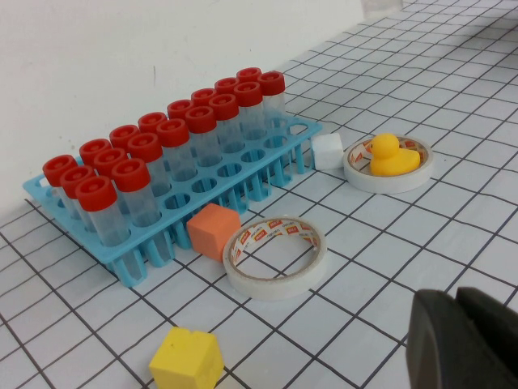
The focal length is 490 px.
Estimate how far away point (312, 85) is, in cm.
76.3
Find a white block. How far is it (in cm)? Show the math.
Position in the image: (328, 149)
Endpoints: (326, 135), (329, 169)
Span in pixels = √((329 - 326)² + (169 - 135)²) = 34 px
Actual span ≈ 3.9 cm
Depth = focal length · actual span / span in pixels = 490 · 3.9 / 34 = 56.2 cm
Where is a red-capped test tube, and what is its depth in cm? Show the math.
Position in the image: (171, 131)
Endpoints: (168, 119), (187, 179)
Span in pixels = √((187 - 168)² + (179 - 119)²) = 63 px
Actual span ≈ 6.0 cm
Depth = focal length · actual span / span in pixels = 490 · 6.0 / 63 = 46.7 cm
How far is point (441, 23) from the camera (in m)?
0.91
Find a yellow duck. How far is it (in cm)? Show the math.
Position in the image: (391, 160)
Endpoints: (372, 155), (418, 155)
Span in pixels = 418 - 372 = 46 px
Actual span ≈ 4.7 cm
Depth = focal length · actual span / span in pixels = 490 · 4.7 / 46 = 50.1 cm
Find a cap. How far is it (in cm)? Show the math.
Position in the image: (58, 165)
Endpoints: (47, 180), (71, 156)
Span in pixels = √((71 - 47)² + (180 - 156)²) = 34 px
Actual span ≈ 3.1 cm
Depth = focal length · actual span / span in pixels = 490 · 3.1 / 34 = 44.7 cm
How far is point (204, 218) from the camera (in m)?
0.45
